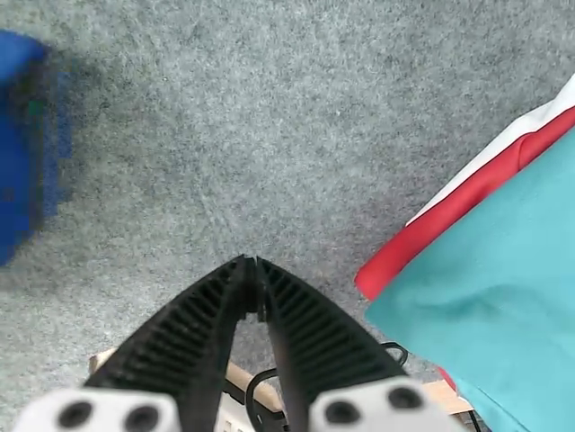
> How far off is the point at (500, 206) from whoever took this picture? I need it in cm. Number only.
17.2
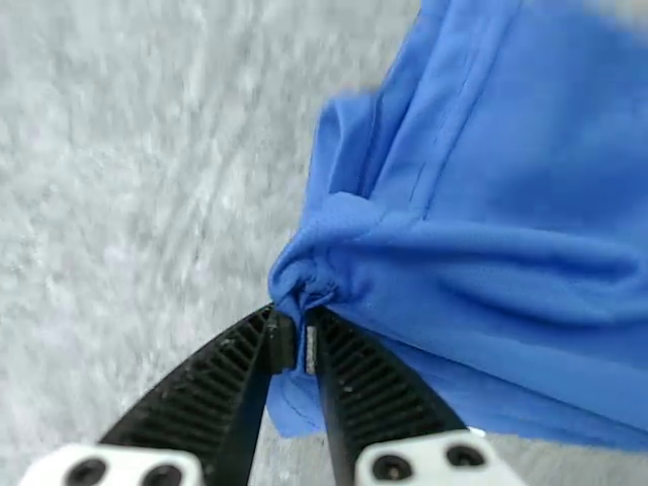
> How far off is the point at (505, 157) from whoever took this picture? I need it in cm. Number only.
13.5
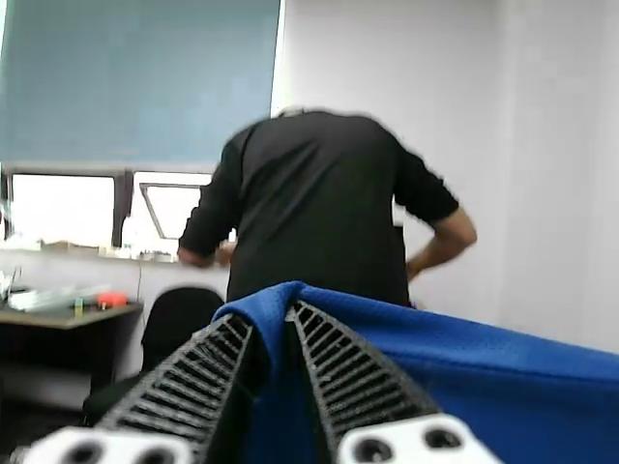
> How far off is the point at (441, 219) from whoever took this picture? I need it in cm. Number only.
81.5
